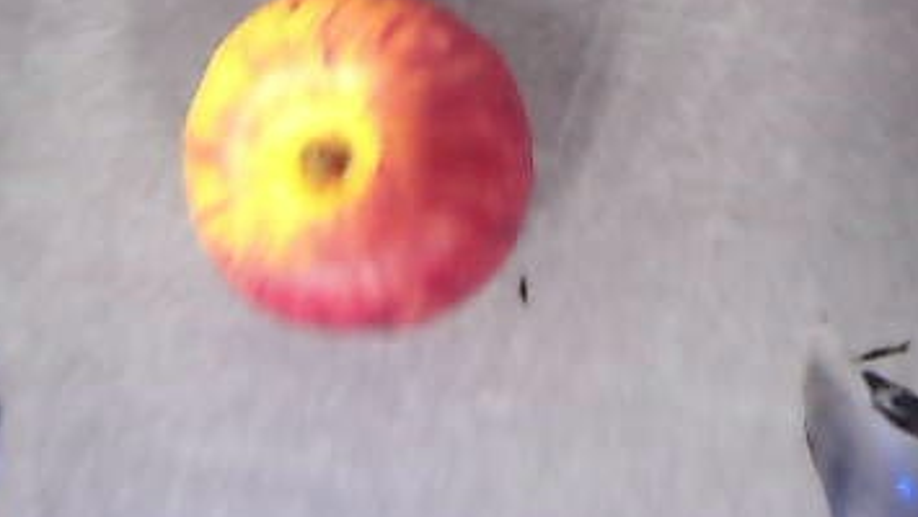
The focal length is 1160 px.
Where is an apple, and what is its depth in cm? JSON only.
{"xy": [355, 164], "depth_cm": 22.2}
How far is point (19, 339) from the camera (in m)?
0.287
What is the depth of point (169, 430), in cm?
28.0
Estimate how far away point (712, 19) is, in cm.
27.7
